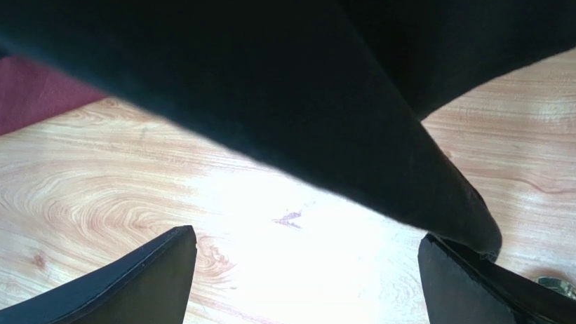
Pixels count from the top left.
<question>Any idea how far point <520, 302> is from point <24, 86>? (in mm) No need to be exact. Just the number.</question>
<answer>475</answer>
<question>What's the spatial distance between point <244, 248> and point <59, 131>? (in mm) No need to be exact. Just the number.</question>
<answer>218</answer>
<question>camera to point <202, 262> distance pls
(in mm) No need to be exact. Just the number.</question>
<answer>344</answer>
<question>Find the depth of point <28, 170>. (in mm) No need to be exact. Just the number.</question>
<answer>436</answer>
